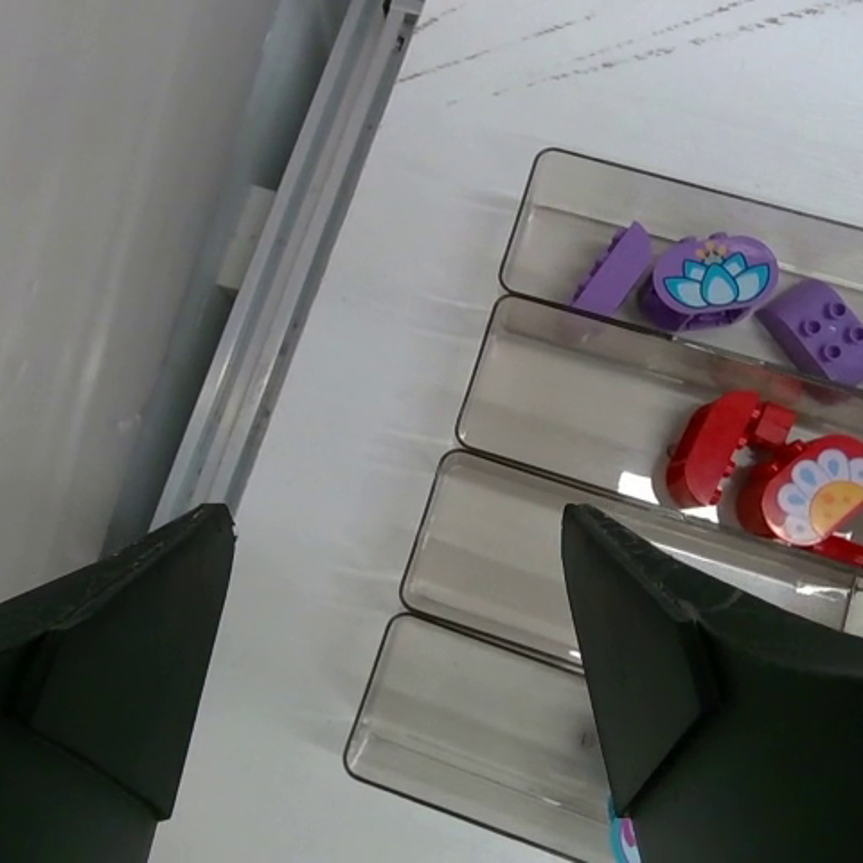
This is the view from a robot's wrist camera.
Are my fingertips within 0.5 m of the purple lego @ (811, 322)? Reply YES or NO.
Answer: YES
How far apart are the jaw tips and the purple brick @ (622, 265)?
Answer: roughly 264 mm
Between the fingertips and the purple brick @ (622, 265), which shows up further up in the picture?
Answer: the purple brick @ (622, 265)
